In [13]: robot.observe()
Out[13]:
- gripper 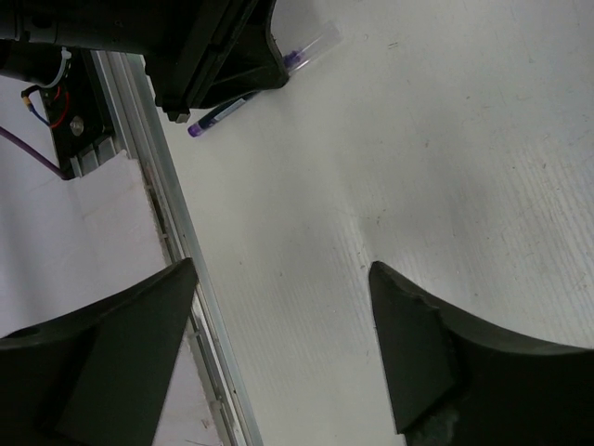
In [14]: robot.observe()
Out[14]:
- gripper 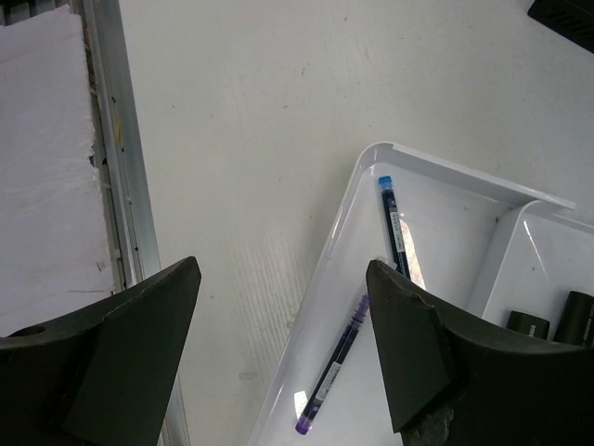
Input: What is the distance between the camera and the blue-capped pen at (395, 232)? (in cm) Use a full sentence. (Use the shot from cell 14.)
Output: The blue-capped pen at (395, 232) has a depth from the camera of 27.0 cm.
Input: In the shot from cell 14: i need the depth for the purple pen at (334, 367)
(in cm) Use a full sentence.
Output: Measured from the camera, the purple pen at (334, 367) is 26.8 cm away.
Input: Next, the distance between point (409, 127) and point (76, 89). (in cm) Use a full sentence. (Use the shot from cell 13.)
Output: In the real scene, point (409, 127) and point (76, 89) are separated by 33.5 cm, point to point.
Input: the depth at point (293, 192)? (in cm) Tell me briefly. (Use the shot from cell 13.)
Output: The picture puts point (293, 192) at a depth of 26.9 cm.
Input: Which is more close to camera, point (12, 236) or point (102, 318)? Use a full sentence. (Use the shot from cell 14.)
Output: For point (12, 236) versus point (102, 318), closer to the camera is point (102, 318).
